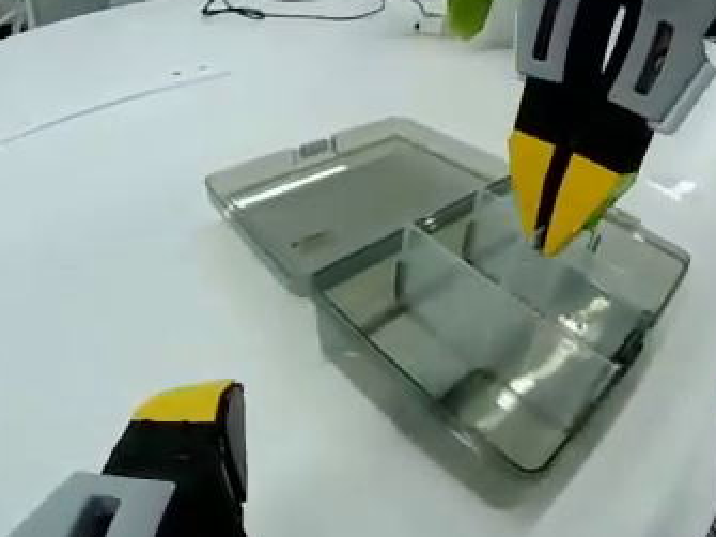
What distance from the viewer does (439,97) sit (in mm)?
446

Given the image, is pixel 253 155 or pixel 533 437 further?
pixel 253 155

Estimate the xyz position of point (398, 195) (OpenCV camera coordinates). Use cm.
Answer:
(2.4, -4.3, 26.5)

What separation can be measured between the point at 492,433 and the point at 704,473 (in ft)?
0.343

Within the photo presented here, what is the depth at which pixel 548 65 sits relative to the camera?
0.142 m

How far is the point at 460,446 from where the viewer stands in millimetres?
177

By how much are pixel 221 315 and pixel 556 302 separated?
7.12 inches

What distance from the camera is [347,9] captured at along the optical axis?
758 mm

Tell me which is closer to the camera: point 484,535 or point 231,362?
point 484,535

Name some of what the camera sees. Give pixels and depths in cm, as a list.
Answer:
- box (428, 330): 22.2 cm

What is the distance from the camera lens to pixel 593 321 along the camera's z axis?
22.2 cm

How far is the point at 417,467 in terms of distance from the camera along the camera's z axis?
17.1 centimetres

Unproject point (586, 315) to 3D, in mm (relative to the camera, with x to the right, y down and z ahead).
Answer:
(124, 30, 226)

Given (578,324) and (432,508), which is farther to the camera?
(578,324)

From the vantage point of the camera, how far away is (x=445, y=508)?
157mm

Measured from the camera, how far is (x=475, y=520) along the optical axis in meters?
0.152

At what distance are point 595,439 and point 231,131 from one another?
0.351m

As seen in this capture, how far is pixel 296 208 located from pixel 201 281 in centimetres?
6.8
